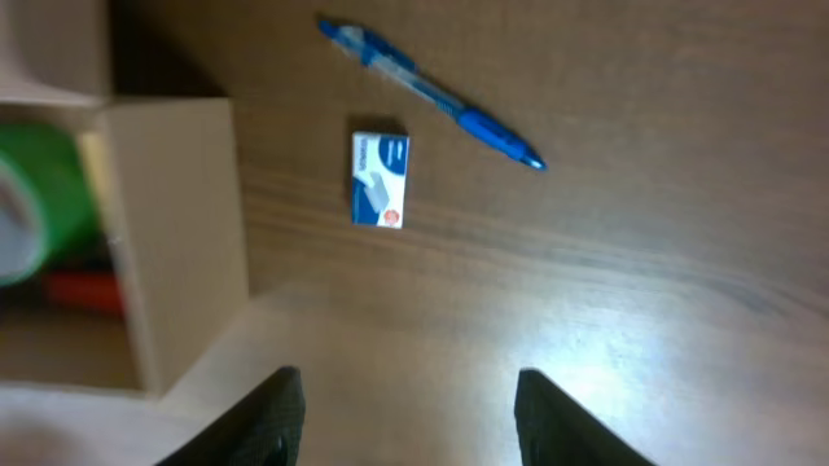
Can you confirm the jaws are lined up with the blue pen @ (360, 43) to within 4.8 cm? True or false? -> false
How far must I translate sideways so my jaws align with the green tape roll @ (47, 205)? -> left: 20.0 cm
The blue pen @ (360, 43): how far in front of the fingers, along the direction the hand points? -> roughly 17.0 cm
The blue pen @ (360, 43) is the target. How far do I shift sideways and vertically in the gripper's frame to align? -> left: 2.7 cm, up: 7.0 cm
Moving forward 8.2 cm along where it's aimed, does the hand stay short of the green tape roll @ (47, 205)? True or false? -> true
